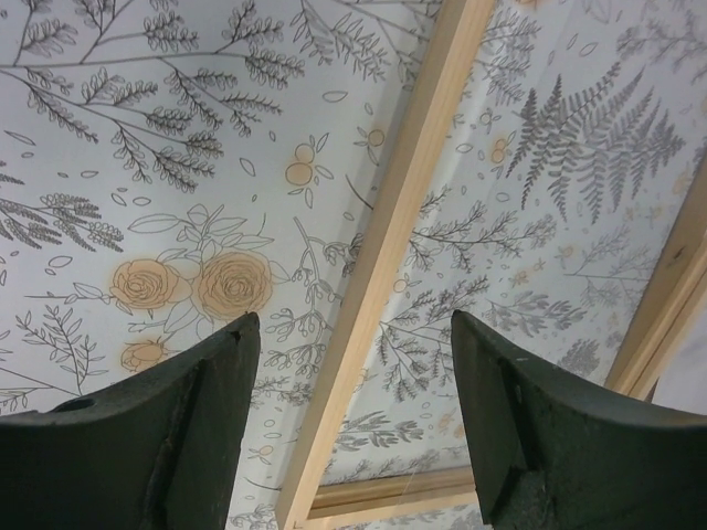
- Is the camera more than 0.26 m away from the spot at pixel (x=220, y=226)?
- no
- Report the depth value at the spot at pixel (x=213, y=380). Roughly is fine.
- about 0.10 m
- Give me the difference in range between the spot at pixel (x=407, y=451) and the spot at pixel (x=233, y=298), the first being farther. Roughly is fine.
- about 0.11 m
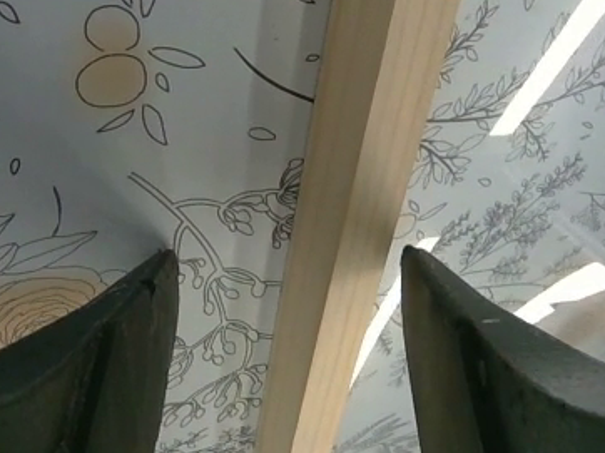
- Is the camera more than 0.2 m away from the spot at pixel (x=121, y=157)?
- no
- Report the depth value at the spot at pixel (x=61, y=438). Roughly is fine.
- about 0.08 m
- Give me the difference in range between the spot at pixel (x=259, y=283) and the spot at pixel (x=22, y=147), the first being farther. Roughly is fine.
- about 0.05 m
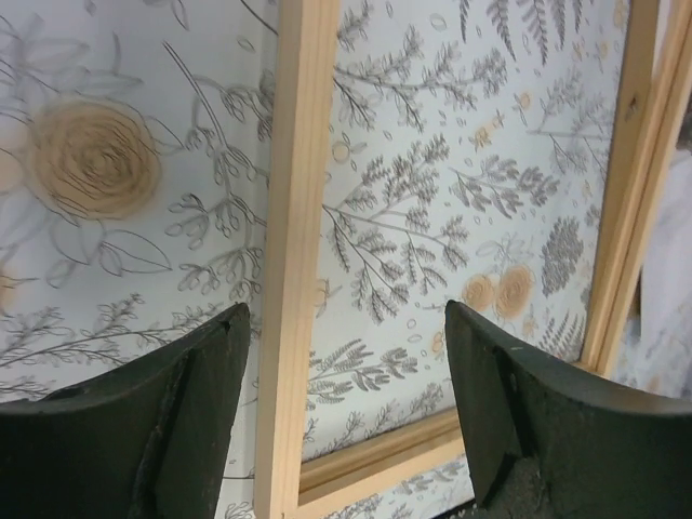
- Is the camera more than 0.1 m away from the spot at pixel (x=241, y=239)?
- yes
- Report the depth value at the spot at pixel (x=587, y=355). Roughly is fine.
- about 0.39 m
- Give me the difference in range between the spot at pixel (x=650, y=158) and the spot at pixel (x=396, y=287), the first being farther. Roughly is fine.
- about 0.11 m
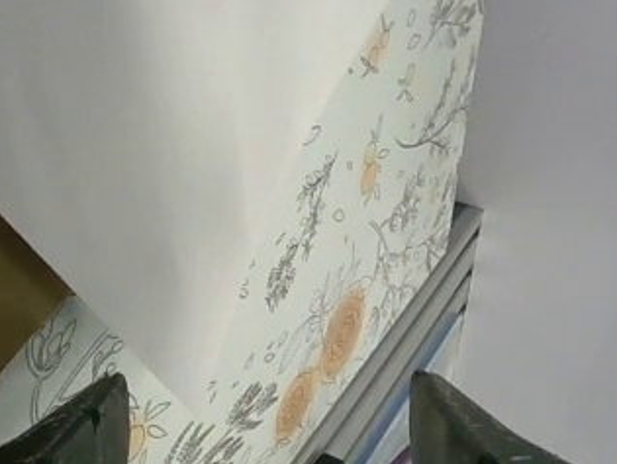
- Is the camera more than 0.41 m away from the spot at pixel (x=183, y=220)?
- no
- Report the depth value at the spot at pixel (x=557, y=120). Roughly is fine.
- about 0.43 m
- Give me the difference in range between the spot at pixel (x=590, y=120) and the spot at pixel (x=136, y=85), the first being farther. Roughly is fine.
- about 0.28 m
